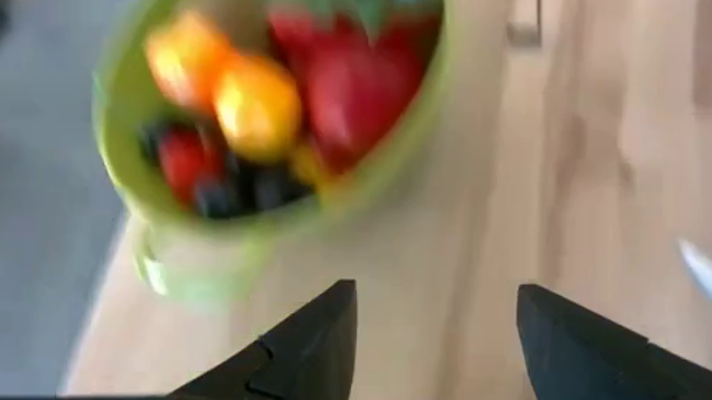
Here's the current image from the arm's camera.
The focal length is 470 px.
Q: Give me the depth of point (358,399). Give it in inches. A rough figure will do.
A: I'd estimate 13 inches.
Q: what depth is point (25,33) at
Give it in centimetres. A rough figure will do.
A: 228 centimetres.
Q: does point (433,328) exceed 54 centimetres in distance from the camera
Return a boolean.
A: False
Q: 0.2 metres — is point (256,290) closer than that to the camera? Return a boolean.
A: False
